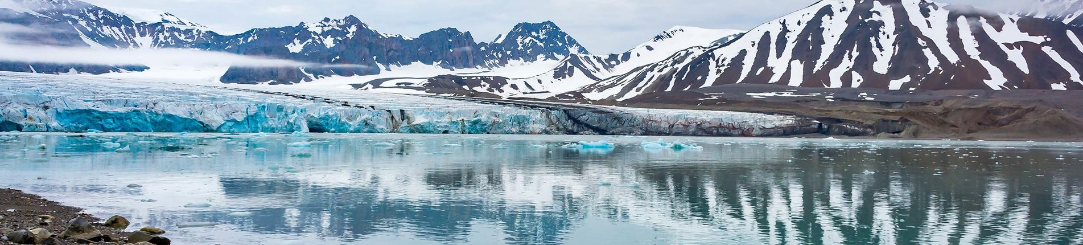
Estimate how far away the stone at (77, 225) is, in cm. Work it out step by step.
Edges: (62, 233), (95, 228)
Actual size ≈ 35.0 cm
Apparent size = √((95 − 62)² + (233 − 228)²) = 33 px
Focal length ≈ 820 px
Distance = focal length × actual size / apparent size = 820 × 35.0 / 33 = 869.7 cm
